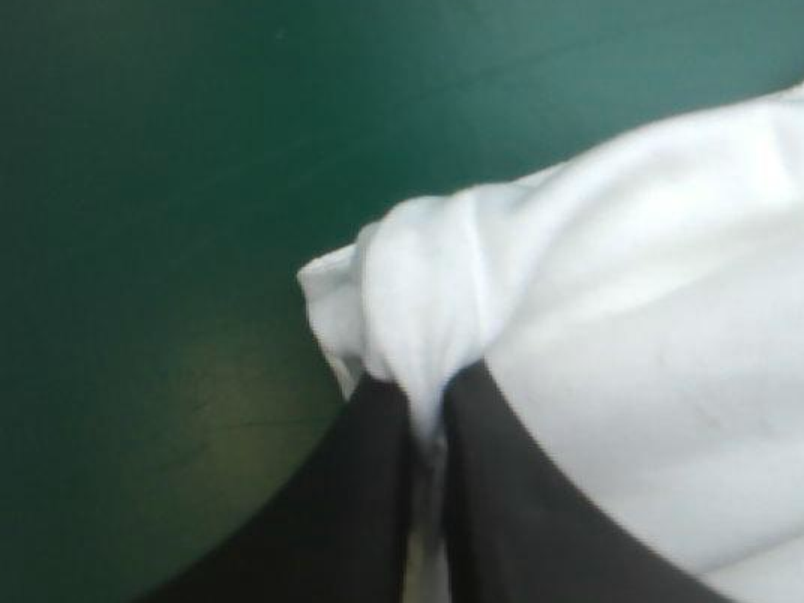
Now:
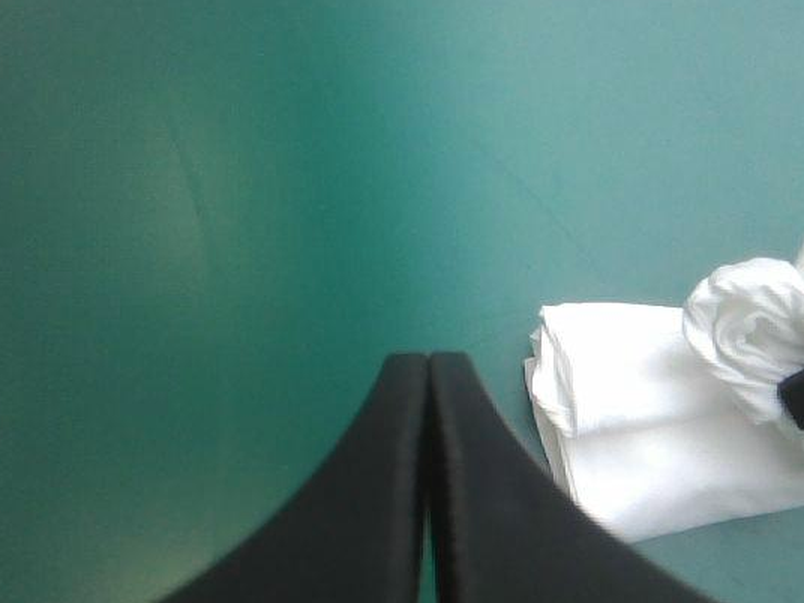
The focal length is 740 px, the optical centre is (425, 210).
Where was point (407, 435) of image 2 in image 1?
on the gripper
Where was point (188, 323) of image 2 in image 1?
out of view
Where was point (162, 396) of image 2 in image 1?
out of view
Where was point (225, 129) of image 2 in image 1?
out of view
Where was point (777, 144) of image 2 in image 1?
out of view
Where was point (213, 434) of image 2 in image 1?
out of view
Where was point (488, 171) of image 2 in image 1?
out of view
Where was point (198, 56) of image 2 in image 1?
out of view
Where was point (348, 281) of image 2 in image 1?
out of view
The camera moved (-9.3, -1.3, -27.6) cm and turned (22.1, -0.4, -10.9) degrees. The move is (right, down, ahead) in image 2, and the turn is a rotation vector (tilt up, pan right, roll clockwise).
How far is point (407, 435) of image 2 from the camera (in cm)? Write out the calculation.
In image 1: it moves with the camera, so can't triangulate
Estimated depth ~ 8.9 cm
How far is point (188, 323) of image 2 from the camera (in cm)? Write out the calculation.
In image 1: out of view, so can't triangulate
Estimated depth ~ 46.3 cm
